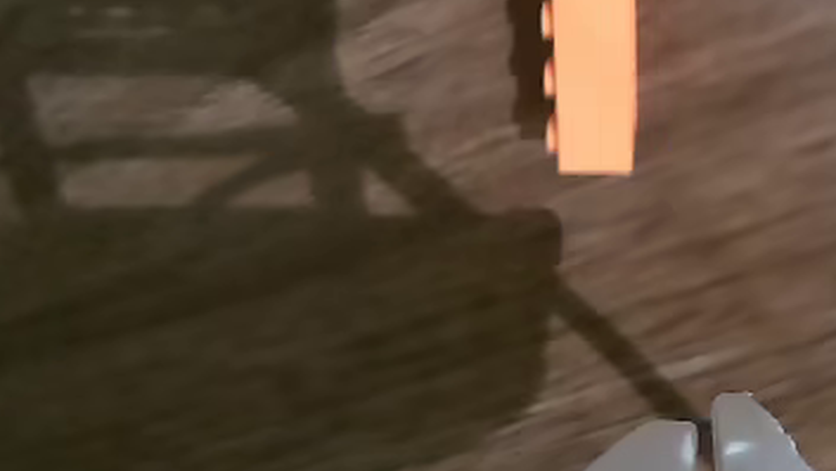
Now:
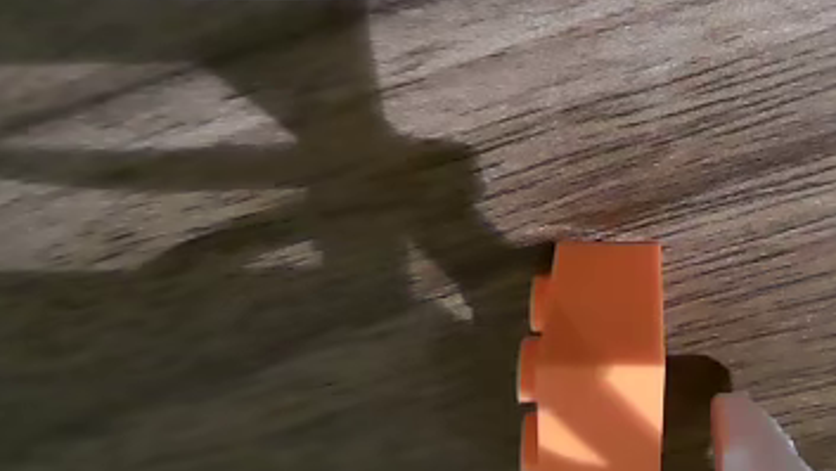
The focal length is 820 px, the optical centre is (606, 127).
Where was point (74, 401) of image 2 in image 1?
[195, 99]
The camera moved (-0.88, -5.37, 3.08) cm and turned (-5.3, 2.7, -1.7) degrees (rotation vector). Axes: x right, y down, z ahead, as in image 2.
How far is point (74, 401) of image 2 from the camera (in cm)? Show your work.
Same point in image 1: (195, 99)
Lens distortion: small
Without the rotation = (195, 99) rotated by (5.3, -2.7, 1.7) degrees = (144, 8)
Parallax in y = 8 - 401 = -393 px
Pixels from centre = 8 - 127 = -119 px
Depth = (focal length * move down - pixels from centre * move ahead) / parallax = (820 * (-5.37) - (-119) * 3.08) / (-393) = (-4403.4 - (-366.52)) / (-393) = -4036.88 / (-393) = 10.3 cm
